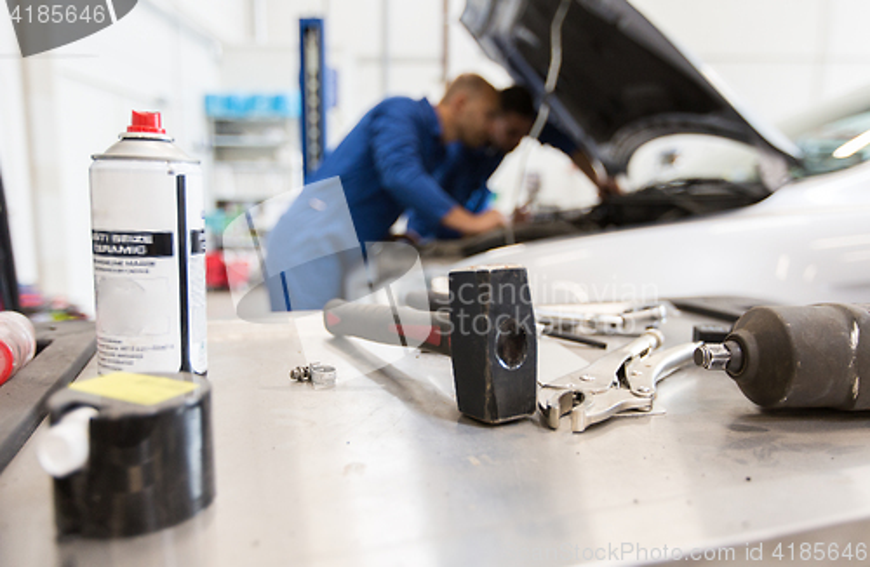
- The length of the spray can at x=147, y=254 is what in centimeters? Reply in plain English.
- About 15.1 cm.
- What gripper opening do I need for the black tool handle at x=388, y=326 in centimeters? Reply in plain English.
- Around 3.3 cm across.
- Looking at the spray can at x=147, y=254, how wide is it in centimeters? Reply in plain English.
- Maybe 6.3 cm.
- Ranking the black tool handle at x=388, y=326 and the spray can at x=147, y=254 by distance from the camera, which comes out farther? Reply in plain English.
- The black tool handle is farther.
- How far apart, point to point, are the black tool handle at x=388, y=326 and the pliers at x=613, y=383 in centimeters? Reply in plain English.
- ~20.4 cm
